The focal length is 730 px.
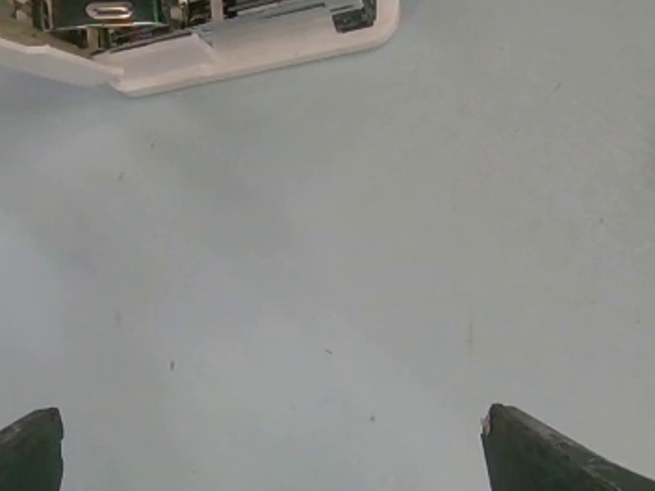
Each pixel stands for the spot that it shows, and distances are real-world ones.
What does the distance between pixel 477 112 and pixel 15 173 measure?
17.1 cm

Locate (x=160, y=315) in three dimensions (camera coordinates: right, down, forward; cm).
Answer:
(-5.9, 2.5, 25.2)

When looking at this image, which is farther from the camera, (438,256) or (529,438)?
(438,256)

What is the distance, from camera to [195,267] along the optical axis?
251 mm

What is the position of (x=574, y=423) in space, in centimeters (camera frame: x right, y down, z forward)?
(7.4, 5.4, 22.0)

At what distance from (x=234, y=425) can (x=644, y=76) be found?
0.556 ft

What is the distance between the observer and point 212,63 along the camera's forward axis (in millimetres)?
248

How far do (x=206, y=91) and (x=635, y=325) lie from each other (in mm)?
160

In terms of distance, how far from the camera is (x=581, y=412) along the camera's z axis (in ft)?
0.72

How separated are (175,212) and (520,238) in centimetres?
11.7

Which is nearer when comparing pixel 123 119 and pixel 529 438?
pixel 529 438

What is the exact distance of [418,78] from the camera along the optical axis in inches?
9.51

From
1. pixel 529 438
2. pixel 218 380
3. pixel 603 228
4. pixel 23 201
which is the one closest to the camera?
pixel 529 438

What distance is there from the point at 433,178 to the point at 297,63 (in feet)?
0.20

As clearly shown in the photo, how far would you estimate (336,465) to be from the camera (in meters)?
0.23

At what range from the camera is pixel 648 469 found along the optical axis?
0.21 metres

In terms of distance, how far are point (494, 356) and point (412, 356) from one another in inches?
0.99

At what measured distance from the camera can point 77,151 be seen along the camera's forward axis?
266 mm

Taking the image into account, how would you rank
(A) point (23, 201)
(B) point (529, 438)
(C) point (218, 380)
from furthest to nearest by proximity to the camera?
(A) point (23, 201) → (C) point (218, 380) → (B) point (529, 438)

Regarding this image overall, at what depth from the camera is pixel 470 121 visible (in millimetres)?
236

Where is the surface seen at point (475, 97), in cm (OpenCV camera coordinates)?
(4.7, -4.7, 23.7)

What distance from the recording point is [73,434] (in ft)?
0.83

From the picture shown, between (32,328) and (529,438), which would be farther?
(32,328)
